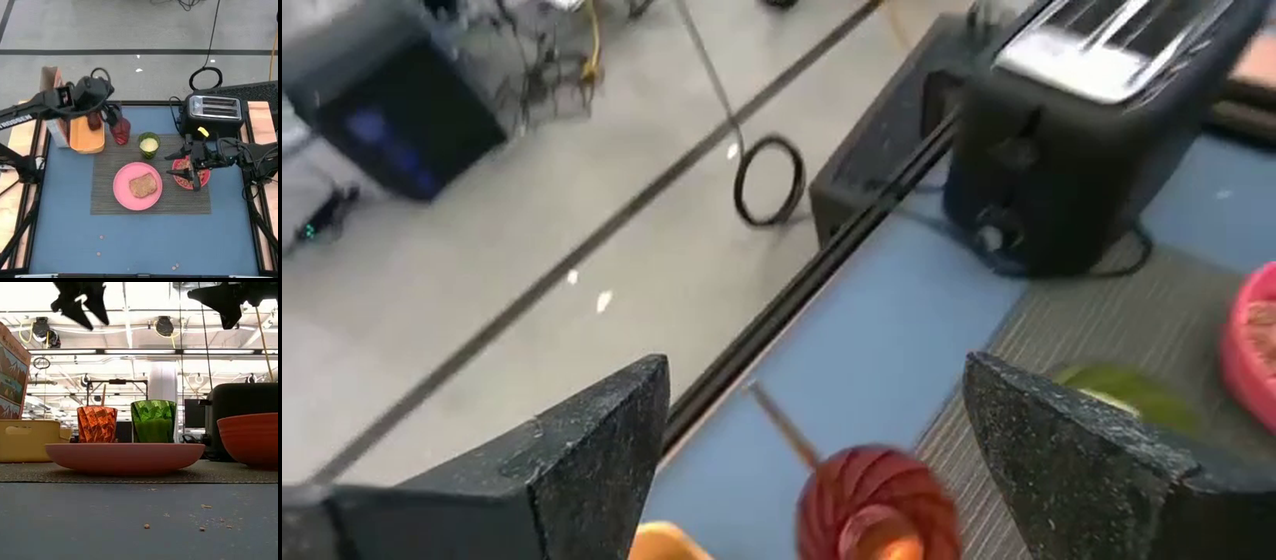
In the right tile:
Does the tumbler at (880, 506) appear on the left or right relative to the tool tip?
=> Right
If the gripper moves 0.18 m in the direction it points, is it still short of the tumbler at (880, 506), or not? Return a boolean.
=> False
Say whether I should move up or down, in my camera's view, to point at the tumbler at (880, 506).
=> Down
